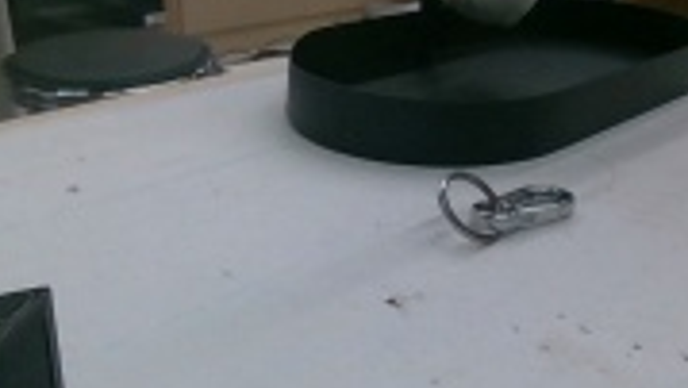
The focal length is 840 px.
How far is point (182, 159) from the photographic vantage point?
15.01 inches

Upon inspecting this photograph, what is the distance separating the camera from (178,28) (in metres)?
2.84

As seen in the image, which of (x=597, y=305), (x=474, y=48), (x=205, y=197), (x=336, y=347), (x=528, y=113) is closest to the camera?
(x=336, y=347)

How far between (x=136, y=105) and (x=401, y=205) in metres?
0.18

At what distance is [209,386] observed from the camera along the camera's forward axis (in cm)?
22.3

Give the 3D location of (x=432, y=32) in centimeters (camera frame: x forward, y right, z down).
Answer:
(53.4, 5.6, -10.0)

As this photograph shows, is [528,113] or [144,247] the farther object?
[528,113]

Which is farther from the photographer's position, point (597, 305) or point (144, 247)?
point (144, 247)

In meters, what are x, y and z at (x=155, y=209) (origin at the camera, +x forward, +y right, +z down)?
(0.332, -0.073, 0.007)

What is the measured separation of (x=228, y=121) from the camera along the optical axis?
1.412 ft

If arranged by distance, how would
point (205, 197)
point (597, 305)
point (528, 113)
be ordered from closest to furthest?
point (597, 305) < point (205, 197) < point (528, 113)

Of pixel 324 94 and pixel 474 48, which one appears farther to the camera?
pixel 474 48

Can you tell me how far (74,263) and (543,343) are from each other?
6.27 inches

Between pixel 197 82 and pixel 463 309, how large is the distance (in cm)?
27.7

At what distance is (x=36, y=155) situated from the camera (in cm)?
38.3

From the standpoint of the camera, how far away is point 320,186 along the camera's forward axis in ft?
1.16

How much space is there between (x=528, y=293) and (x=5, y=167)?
233 mm

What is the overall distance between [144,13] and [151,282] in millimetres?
2664

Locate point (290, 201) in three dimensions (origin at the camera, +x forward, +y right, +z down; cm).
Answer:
(33.8, -2.1, 0.4)

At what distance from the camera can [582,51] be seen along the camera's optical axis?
1.887ft

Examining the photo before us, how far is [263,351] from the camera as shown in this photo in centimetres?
23.9

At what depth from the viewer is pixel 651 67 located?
1.439ft

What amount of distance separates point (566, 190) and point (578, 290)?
0.07 metres
